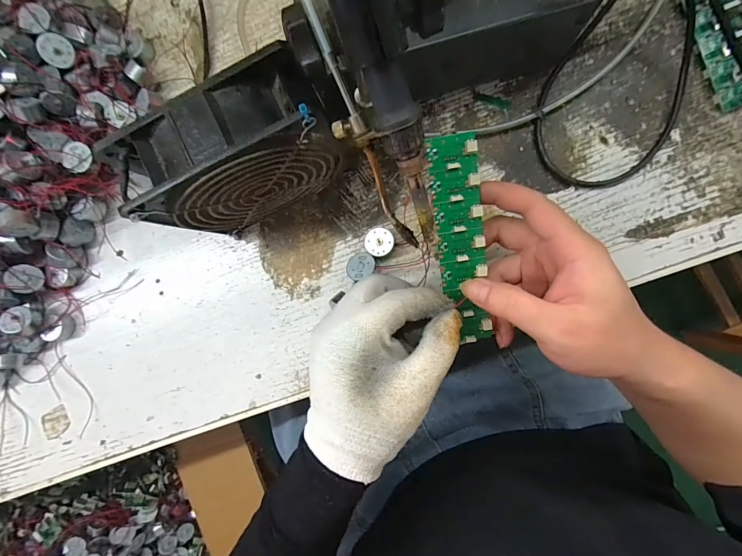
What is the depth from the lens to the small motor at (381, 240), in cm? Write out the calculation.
Edge pixels: (379, 226), (379, 258)
True size across the line of sight ≈ 2.5 cm
Apparent size = 258 - 226 = 32 px
Focal length ≈ 350 px
Distance = focal length * true size / apparent size = 350 * 2.5 / 32 = 27.3 cm
